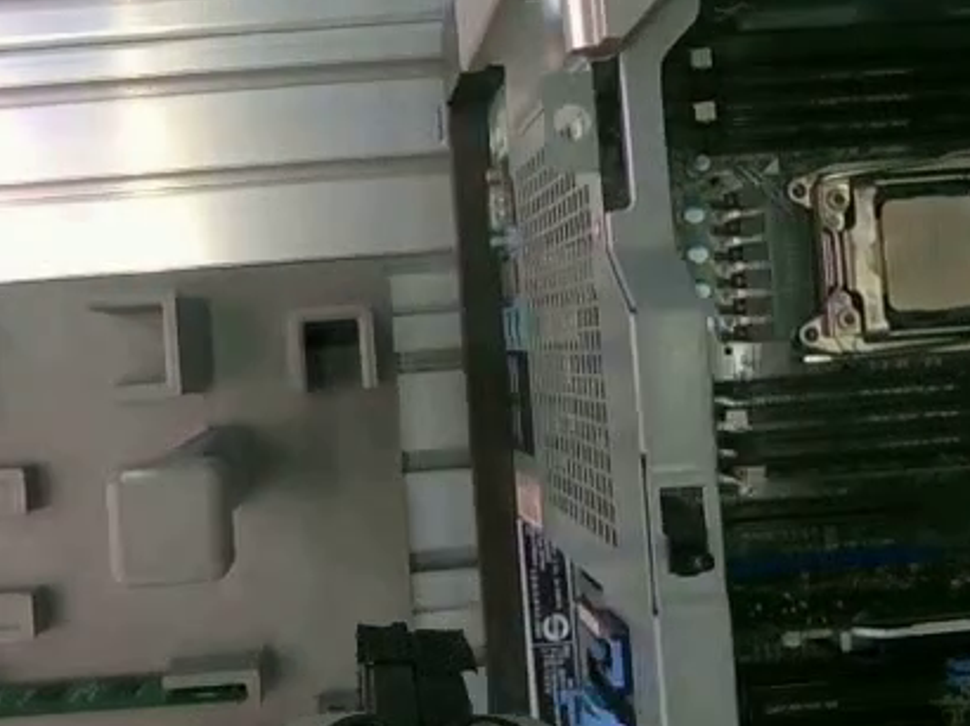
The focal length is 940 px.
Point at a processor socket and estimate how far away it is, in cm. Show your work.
Pixel: (926, 240)
Endpoints: (915, 162), (930, 349)
Apparent span = sqrt((930 - 915)**2 + (349 - 162)**2) = 188 px
Physical span ~ 7.2 cm
Distance = focal length * physical span / apparent span = 940 * 7.2 / 188 = 36.0 cm
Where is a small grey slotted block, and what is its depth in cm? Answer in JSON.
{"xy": [169, 327], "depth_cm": 33.0}
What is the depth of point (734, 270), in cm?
35.9
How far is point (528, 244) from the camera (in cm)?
31.0
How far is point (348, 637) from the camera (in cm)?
36.3
